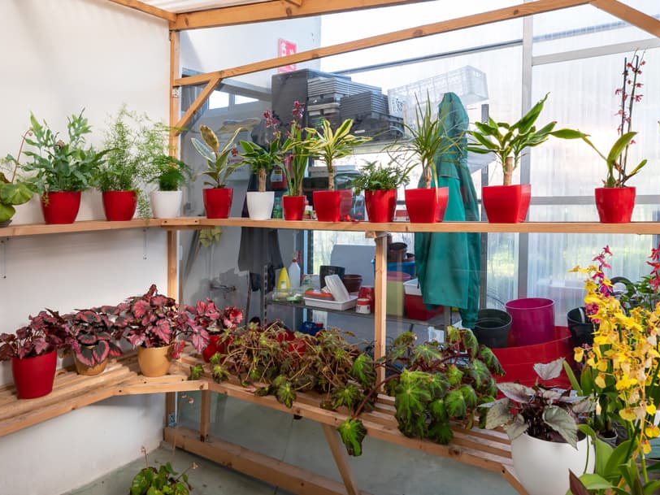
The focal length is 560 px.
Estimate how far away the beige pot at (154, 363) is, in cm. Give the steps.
Edge pixels: (137, 361), (171, 361)
Physical span ≈ 17.1 cm
Span in the image = 171 - 137 = 34 px
Distance from the camera = focal length * physical span / span in the image = 560 * 17.1 / 34 = 281.6 cm
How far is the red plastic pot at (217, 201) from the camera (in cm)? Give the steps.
Edge pixels: (217, 187), (217, 218)
Physical span ≈ 16.7 cm
Span in the image = 218 - 187 = 31 px
Distance from the camera = focal length * physical span / span in the image = 560 * 16.7 / 31 = 301.7 cm
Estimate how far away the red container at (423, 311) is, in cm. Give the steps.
Edge pixels: (403, 306), (443, 311)
Physical span ≈ 17.8 cm
Span in the image = sqrt((443 - 403)^2 + (311 - 306)^2) = 40 px
Distance from the camera = focal length * physical span / span in the image = 560 * 17.8 / 40 = 249.2 cm
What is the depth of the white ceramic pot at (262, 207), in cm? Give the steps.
Edge pixels: (260, 191), (260, 220)
Physical span ≈ 14.6 cm
Span in the image = 220 - 191 = 29 px
Distance from the camera = focal length * physical span / span in the image = 560 * 14.6 / 29 = 281.9 cm
